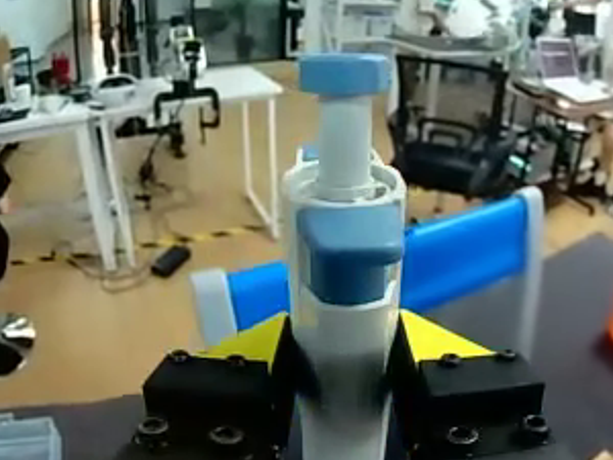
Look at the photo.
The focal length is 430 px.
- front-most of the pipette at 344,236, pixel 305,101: the pipette at 344,236
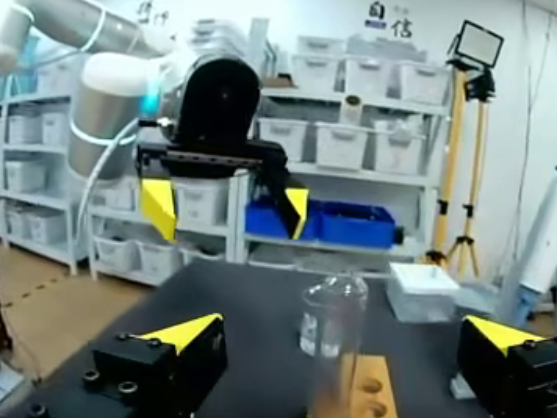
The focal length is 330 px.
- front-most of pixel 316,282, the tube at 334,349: the tube at 334,349
